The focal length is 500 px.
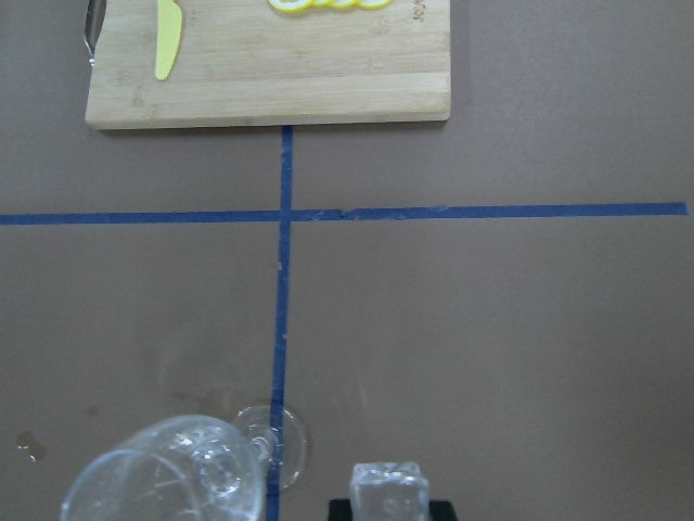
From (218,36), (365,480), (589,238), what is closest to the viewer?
(365,480)

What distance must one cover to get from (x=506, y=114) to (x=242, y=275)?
0.866 ft

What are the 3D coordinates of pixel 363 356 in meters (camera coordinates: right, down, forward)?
(0.012, 0.079, 0.404)

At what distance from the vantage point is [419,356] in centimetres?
39.8

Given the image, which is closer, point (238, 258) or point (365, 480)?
point (365, 480)

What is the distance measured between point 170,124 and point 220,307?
6.84 inches

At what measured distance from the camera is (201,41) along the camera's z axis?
0.458 m

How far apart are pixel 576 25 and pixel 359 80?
19.5cm

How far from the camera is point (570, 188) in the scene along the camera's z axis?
0.408 m

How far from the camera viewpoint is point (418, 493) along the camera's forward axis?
15.8 cm

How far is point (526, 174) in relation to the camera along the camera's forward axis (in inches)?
16.33

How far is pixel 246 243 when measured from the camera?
435 millimetres

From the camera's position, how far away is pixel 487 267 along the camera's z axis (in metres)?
0.405

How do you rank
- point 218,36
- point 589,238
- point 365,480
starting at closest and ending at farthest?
point 365,480 → point 589,238 → point 218,36

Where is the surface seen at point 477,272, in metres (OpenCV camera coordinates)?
(0.104, 0.011, 0.405)

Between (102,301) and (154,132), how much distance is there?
16.1 cm

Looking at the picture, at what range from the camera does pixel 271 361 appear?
1.353ft

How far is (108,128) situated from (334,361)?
0.986ft

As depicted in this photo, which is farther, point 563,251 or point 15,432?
point 15,432

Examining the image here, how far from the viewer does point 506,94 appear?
1.410 feet

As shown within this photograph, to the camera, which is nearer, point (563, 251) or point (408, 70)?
point (563, 251)

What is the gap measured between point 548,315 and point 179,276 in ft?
1.011

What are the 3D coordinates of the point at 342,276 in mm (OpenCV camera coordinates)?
(-5, 15, 419)
